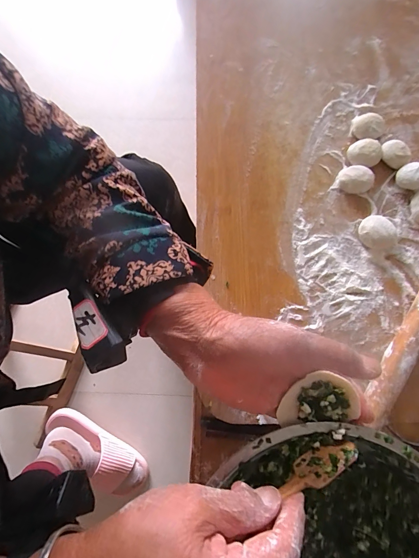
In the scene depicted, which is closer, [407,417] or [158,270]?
[158,270]

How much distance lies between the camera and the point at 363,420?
226mm

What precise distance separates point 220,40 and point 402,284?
386 mm

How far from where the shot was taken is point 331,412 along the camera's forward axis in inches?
9.05

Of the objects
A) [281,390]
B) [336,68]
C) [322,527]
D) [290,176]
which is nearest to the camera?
[281,390]

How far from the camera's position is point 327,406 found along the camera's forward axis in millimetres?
228

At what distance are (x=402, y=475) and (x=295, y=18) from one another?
1.780ft

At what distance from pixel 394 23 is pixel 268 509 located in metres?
0.594

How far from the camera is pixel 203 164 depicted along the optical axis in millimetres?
342

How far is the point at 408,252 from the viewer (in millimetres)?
308

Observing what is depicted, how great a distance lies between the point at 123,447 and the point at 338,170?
2.313ft

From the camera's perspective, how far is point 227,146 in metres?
0.345

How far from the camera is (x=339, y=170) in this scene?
33.7cm

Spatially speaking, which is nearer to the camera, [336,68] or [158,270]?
[158,270]

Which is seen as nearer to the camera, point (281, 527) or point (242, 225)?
point (281, 527)

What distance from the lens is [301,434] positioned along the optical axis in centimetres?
23.1

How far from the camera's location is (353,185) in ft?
1.054

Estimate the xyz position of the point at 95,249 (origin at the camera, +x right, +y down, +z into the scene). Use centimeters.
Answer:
(-8.8, -2.3, 22.1)

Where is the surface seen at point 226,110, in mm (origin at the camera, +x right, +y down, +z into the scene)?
(21, -209, 356)

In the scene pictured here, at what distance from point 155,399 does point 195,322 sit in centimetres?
58.8

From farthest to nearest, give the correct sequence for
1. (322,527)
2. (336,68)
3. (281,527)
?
(336,68) > (322,527) > (281,527)

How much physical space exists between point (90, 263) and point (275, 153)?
250 mm

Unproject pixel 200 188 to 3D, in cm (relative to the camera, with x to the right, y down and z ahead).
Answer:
(-1.0, -10.5, 33.5)
